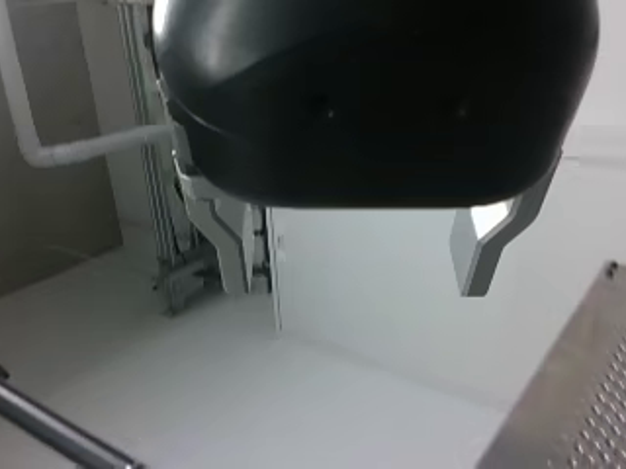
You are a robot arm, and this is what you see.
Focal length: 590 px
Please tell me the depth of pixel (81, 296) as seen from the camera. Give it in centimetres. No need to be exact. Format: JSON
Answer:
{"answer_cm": 234}
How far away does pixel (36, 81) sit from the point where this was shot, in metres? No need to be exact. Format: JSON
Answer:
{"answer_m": 2.37}
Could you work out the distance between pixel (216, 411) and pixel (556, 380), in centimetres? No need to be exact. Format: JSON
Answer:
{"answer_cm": 120}
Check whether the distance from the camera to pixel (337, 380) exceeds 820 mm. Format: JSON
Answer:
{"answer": true}
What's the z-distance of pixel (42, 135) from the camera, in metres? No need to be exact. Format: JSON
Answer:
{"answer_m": 2.44}
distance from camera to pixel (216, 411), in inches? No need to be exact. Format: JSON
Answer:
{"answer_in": 63}
